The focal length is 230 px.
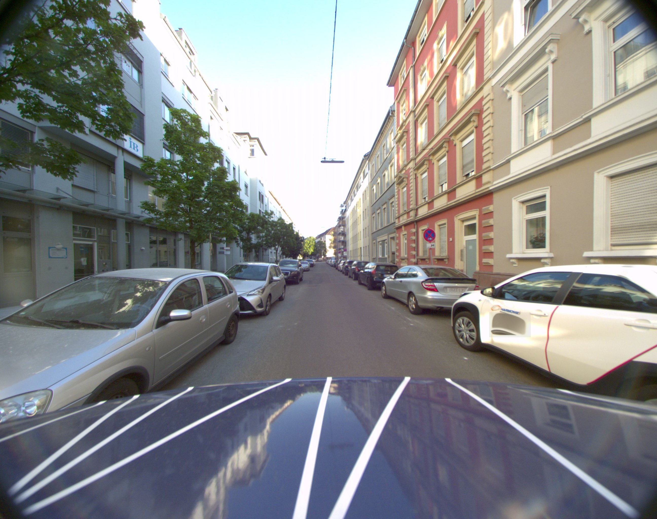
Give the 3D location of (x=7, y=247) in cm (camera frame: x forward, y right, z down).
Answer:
(806, -1126, -49)

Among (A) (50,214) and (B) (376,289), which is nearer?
(A) (50,214)

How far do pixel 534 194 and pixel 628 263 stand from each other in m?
3.17

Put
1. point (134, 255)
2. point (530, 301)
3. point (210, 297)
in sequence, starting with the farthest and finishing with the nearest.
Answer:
point (134, 255), point (210, 297), point (530, 301)

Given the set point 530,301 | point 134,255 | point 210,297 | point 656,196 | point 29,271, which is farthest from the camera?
point 134,255

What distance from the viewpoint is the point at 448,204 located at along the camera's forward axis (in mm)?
12342

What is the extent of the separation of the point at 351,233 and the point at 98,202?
4288 cm

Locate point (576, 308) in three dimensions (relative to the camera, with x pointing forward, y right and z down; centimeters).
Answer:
(231, 247, 47)

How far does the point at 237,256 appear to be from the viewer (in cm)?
2855

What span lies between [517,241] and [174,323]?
1002cm

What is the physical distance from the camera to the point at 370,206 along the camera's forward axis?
3086 centimetres

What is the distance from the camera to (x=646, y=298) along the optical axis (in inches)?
73.5

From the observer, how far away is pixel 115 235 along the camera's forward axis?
12812 millimetres

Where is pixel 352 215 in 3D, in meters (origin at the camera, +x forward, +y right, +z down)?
(48.51, 4.76, -9.89)

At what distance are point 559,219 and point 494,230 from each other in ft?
8.01

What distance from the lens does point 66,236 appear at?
894cm

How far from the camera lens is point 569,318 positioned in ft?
7.53

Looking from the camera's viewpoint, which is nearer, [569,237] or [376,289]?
[569,237]

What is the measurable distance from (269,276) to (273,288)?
0.45 m

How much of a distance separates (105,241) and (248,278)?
35.2ft

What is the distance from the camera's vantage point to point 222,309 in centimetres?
418

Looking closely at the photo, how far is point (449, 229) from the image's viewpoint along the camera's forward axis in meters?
12.2

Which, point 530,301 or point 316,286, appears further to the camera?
point 316,286
